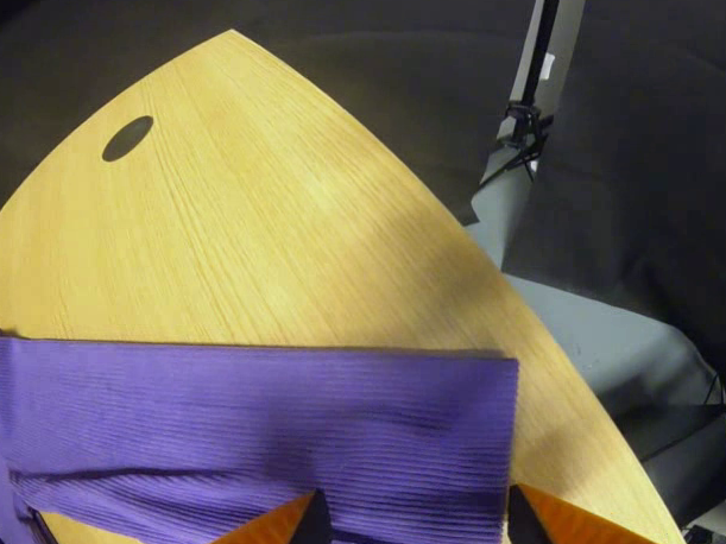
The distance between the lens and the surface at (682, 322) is 75 cm.
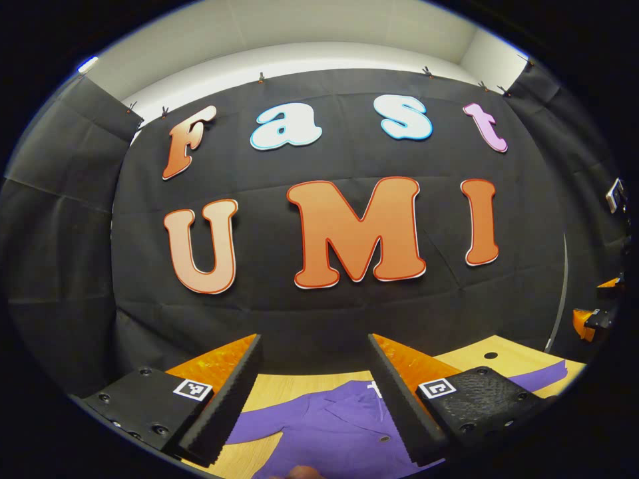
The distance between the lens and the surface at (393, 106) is 61 cm.
